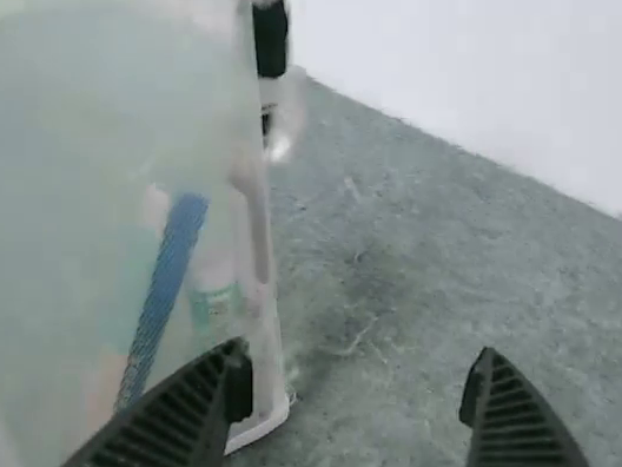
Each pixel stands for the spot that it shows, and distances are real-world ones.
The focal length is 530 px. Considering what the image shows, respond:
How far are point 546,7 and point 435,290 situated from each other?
21.1cm

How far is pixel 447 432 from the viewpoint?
26.9cm

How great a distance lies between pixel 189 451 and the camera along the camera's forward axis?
99 millimetres

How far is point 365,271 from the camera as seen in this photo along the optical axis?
33.2cm

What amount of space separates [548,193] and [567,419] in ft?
0.62

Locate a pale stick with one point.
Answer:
[219, 301]

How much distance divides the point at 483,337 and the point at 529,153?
180 millimetres

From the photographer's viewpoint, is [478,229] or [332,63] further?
[332,63]

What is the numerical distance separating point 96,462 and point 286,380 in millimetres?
192

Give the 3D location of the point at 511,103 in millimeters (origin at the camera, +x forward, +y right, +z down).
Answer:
(414, 154, -100)

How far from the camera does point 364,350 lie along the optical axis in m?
0.29

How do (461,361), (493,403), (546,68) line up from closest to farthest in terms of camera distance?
1. (493,403)
2. (461,361)
3. (546,68)

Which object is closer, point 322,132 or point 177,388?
point 177,388

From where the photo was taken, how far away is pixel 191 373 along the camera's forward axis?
0.12 metres

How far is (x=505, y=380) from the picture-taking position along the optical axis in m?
0.10

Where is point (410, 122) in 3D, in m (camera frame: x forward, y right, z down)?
(0.451, 0.084, -0.094)

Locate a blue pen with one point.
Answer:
[164, 283]

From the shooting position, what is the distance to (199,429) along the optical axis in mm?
104

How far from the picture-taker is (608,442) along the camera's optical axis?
10.96 inches
